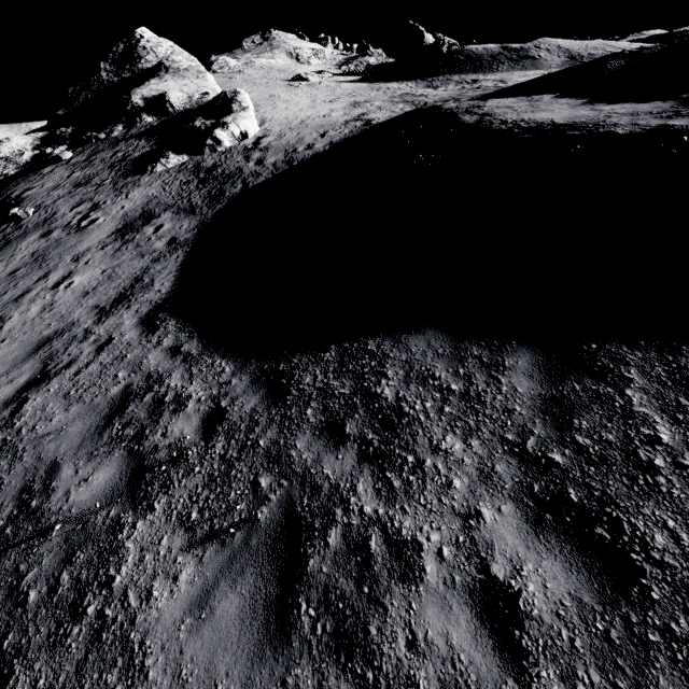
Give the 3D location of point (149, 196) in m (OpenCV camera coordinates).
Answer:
(-9.33, -7.07, 16.45)

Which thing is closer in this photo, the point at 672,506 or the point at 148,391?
the point at 672,506

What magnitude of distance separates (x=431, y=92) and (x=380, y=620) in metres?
34.8

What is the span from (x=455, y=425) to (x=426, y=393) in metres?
0.57

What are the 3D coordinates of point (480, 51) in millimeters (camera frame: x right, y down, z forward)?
(13478, -29033, 34094)

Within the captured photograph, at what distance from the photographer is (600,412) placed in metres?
3.79

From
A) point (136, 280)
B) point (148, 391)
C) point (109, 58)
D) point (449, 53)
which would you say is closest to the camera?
point (148, 391)

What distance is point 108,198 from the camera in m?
17.1

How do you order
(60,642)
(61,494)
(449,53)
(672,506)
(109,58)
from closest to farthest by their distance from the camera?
(672,506) → (60,642) → (61,494) → (449,53) → (109,58)

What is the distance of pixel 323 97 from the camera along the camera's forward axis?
28922 mm

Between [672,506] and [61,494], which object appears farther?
[61,494]

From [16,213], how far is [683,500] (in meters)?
25.2

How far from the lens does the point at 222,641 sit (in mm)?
3074

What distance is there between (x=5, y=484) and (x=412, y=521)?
5.86m

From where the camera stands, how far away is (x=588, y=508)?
3.20 m

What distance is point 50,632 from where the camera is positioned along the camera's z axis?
3475mm

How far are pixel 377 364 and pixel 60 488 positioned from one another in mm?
4699

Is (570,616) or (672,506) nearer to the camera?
(570,616)

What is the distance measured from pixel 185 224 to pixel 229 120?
38.2 ft

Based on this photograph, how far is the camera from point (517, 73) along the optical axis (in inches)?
1126

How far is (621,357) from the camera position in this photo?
13.7ft

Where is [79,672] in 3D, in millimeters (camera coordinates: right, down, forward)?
(-2443, 3018, 3172)

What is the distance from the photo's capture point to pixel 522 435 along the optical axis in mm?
3820
